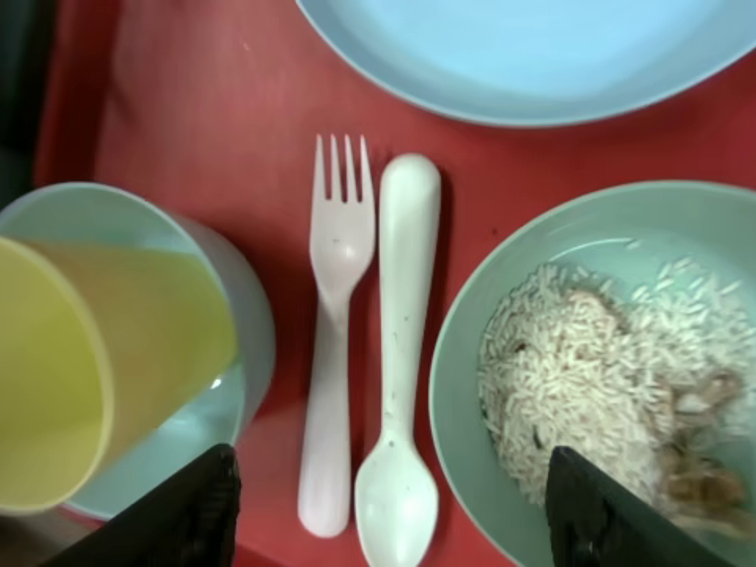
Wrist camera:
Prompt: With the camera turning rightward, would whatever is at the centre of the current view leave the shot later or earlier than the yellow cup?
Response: Later

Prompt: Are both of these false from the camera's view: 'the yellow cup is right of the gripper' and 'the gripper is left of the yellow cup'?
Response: Yes

